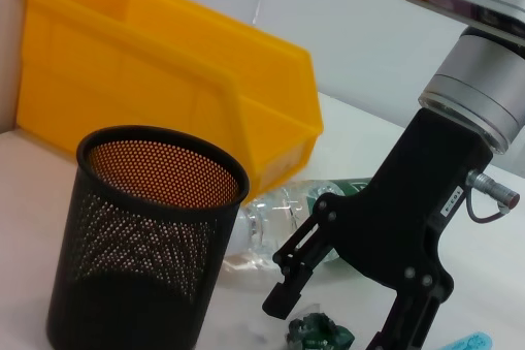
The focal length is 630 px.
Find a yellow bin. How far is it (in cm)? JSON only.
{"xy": [120, 52], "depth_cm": 43.9}
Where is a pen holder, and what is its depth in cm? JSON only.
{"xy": [140, 272], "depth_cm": 29.3}
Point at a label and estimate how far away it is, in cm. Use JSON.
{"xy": [457, 193], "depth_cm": 31.9}
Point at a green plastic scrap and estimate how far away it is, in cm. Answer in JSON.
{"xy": [320, 344], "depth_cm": 34.2}
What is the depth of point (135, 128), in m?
0.330
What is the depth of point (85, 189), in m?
0.284
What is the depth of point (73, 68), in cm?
46.0
